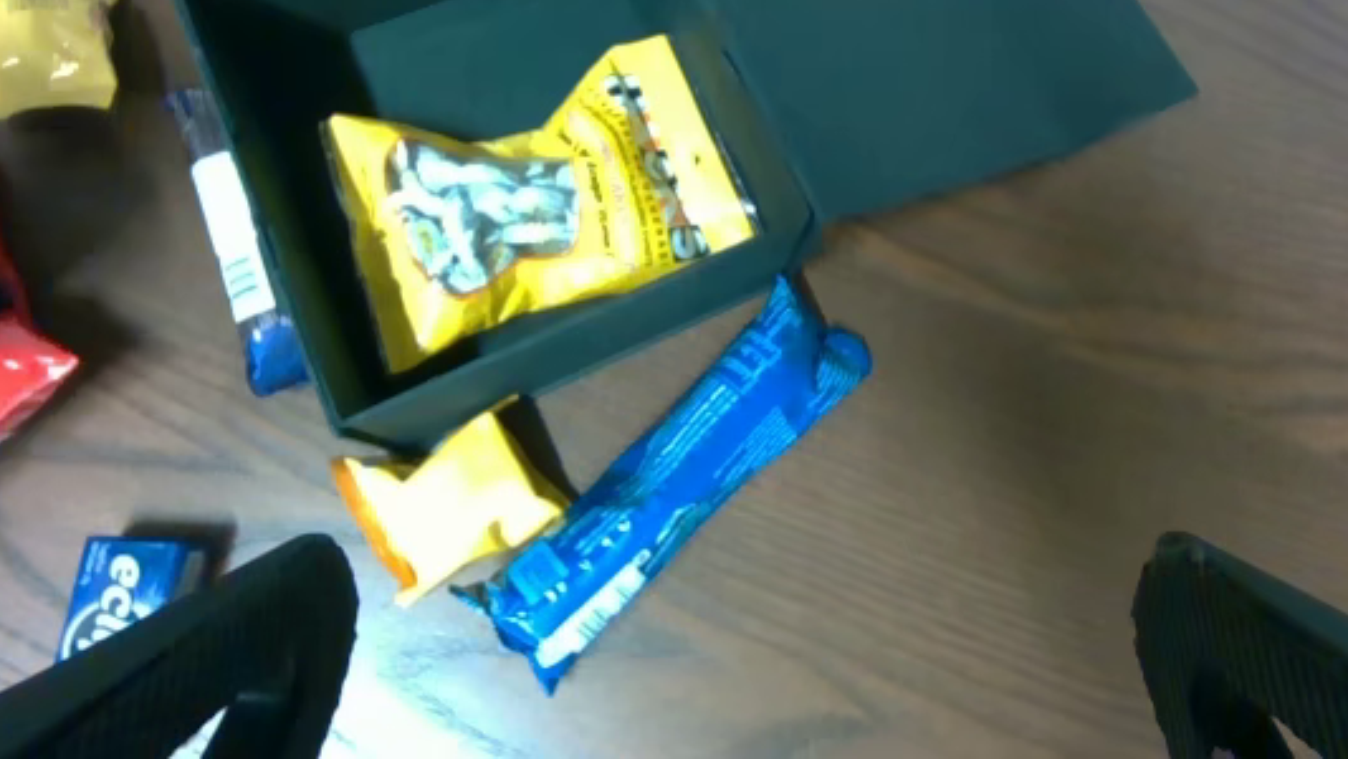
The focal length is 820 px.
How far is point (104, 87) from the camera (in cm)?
34.2
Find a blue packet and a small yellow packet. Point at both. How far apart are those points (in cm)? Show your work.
Blue packet: at (795, 365), depth ≈ 31.8 cm
Small yellow packet: at (456, 509), depth ≈ 30.5 cm
Difference in the image plane ≈ 13.7 cm
Depth difference = 31.8 - 30.5 = 1.3 cm
Total distance = √(difference in the image plane² + depth difference²) = √(13.7² + 1.3²) = 13.8 cm
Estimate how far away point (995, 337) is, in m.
0.38
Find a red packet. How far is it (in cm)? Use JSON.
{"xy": [1, 368], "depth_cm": 29.4}
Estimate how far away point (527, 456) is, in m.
0.34
